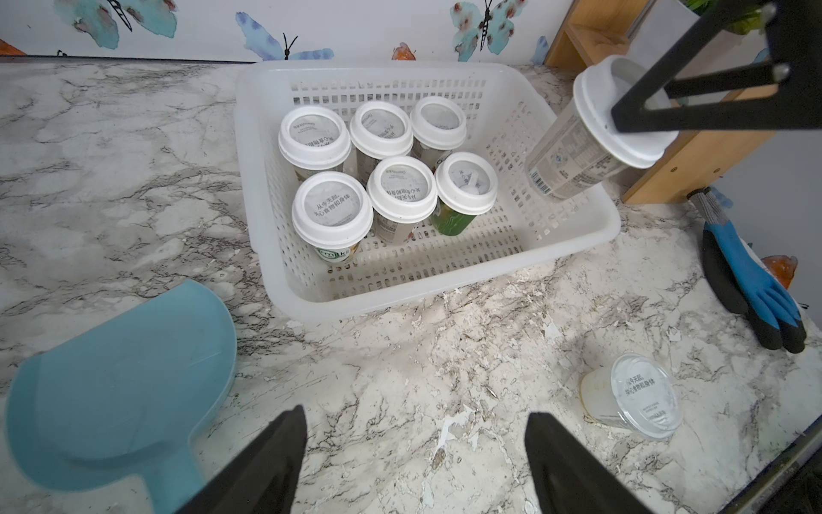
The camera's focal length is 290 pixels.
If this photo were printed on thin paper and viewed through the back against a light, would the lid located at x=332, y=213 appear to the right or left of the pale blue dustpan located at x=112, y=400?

left

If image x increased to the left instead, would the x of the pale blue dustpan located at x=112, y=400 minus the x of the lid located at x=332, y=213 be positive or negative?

positive

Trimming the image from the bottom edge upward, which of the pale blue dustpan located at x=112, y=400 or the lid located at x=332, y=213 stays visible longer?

the lid

